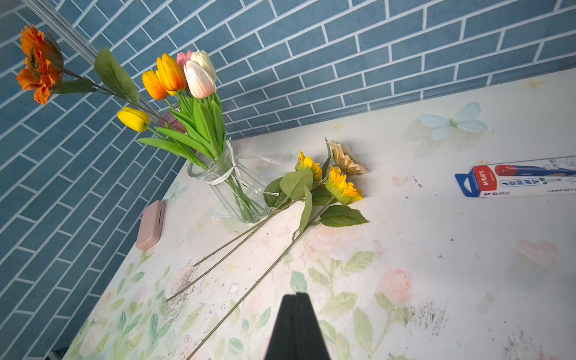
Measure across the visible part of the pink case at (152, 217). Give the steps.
Actual span ≈ 15.6 cm
Edge pixels: (145, 249), (157, 200)
Apparent span = √((157 - 145)² + (249 - 200)²) = 50 px
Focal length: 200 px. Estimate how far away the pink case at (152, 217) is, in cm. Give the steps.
Distance from the camera = focal length · actual span / apparent span = 200 · 15.6 / 50 = 62.4 cm
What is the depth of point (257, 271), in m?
0.424
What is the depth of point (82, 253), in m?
0.617
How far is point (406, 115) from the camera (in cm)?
48.2
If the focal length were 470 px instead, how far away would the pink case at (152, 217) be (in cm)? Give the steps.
Distance from the camera = focal length · actual span / apparent span = 470 · 15.6 / 50 = 146.6 cm
